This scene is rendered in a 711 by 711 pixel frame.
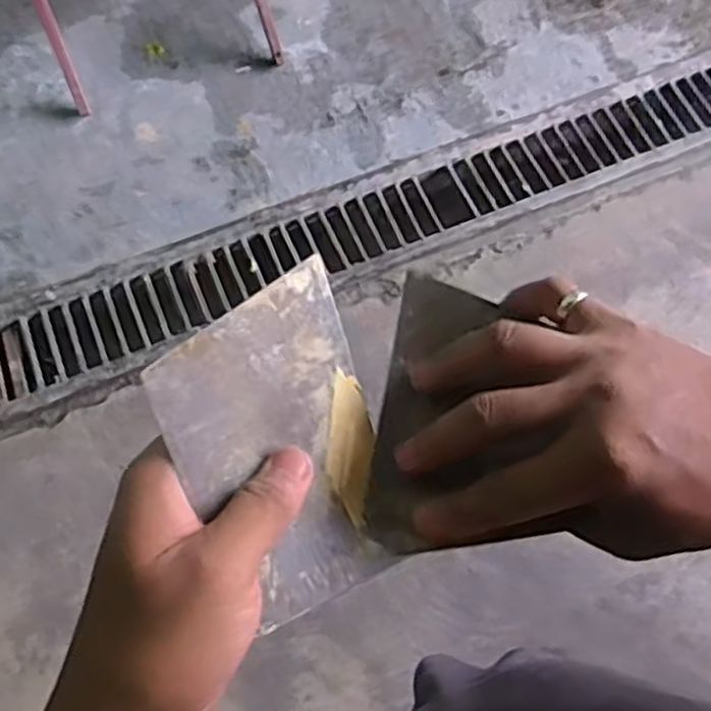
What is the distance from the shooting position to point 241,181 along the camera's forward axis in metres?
1.921

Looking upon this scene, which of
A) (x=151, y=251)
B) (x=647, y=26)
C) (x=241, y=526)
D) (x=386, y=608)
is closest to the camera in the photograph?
(x=241, y=526)

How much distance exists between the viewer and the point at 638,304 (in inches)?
62.39

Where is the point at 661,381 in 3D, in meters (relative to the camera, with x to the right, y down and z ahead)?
(0.124, 0.011, 0.306)

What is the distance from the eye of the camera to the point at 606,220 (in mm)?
1767

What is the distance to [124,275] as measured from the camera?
5.946 ft

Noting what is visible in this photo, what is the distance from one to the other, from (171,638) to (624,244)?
1.614 meters

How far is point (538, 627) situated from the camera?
145.5 centimetres

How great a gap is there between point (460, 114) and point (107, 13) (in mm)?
1055

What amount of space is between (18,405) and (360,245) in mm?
864

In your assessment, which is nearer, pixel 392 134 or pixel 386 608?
pixel 386 608

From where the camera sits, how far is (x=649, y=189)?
73.81 inches

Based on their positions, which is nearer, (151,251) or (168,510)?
(168,510)

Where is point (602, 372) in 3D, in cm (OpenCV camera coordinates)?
(9.9, 0.7, 30.1)

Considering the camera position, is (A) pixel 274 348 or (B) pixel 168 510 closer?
(B) pixel 168 510

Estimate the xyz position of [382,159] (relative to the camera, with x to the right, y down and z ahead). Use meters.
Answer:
(0.069, -0.501, 1.928)

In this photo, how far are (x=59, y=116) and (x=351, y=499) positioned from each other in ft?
6.402

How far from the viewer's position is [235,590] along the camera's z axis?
264 mm

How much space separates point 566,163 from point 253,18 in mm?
960

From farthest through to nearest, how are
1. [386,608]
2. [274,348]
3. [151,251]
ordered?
[151,251]
[386,608]
[274,348]

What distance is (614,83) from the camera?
2003 millimetres

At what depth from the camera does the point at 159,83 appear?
6.664ft

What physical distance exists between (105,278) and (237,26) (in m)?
0.839
